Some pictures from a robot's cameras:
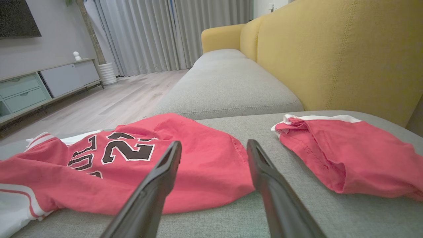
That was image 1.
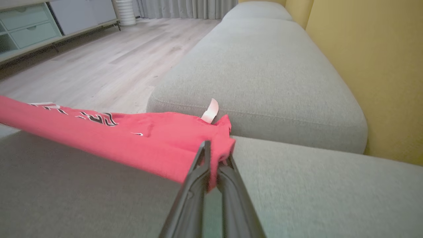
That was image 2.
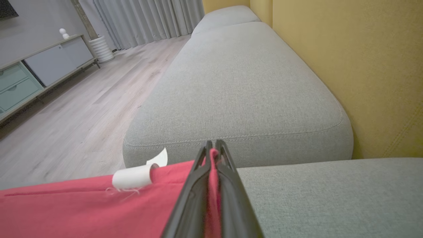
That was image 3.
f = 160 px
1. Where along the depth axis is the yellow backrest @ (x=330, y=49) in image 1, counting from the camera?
44.0 cm.
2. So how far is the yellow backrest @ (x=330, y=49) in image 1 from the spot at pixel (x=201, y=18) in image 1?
331.1 cm.
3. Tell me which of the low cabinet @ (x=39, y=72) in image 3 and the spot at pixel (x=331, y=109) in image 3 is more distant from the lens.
The low cabinet @ (x=39, y=72) in image 3.
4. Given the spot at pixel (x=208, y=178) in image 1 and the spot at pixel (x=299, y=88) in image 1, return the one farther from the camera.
The spot at pixel (x=299, y=88) in image 1.
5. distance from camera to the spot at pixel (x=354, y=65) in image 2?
47.5 cm.
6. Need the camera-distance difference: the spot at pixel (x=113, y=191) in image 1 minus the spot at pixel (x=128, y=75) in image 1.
-341.1 cm.
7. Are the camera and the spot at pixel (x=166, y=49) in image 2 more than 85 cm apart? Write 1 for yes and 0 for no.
1
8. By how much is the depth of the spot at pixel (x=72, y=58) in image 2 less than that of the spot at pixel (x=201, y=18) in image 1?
148.1 cm.
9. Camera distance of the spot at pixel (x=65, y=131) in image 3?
119.7 cm.
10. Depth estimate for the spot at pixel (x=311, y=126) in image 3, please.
31.8 cm.
